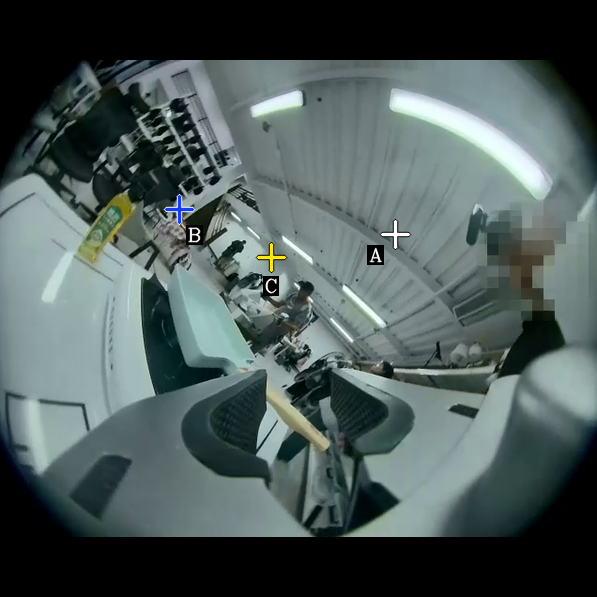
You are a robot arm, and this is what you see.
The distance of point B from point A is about 4.18m.
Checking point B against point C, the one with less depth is point B.
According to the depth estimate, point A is 1.63m from the camera.
